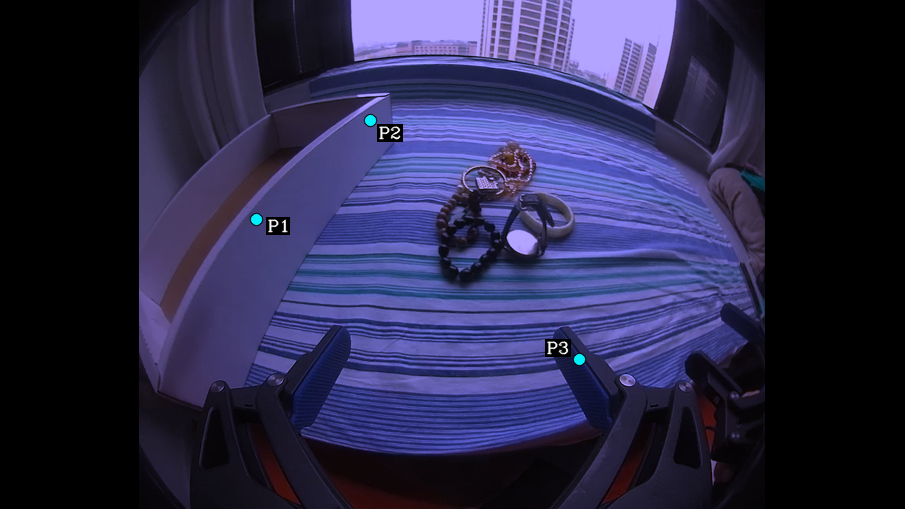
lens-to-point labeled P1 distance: 151 mm
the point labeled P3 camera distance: 81 mm
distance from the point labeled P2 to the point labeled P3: 359 mm
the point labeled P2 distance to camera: 293 mm
